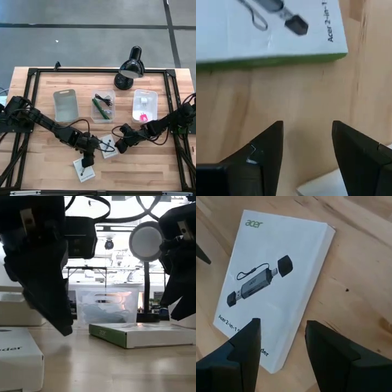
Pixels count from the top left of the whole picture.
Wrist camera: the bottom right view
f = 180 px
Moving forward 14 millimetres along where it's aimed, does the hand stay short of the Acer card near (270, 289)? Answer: Yes
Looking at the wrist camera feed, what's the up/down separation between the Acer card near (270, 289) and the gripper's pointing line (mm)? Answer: Around 13 millimetres up, I think.
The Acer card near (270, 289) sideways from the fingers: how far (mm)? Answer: Something like 9 millimetres left.
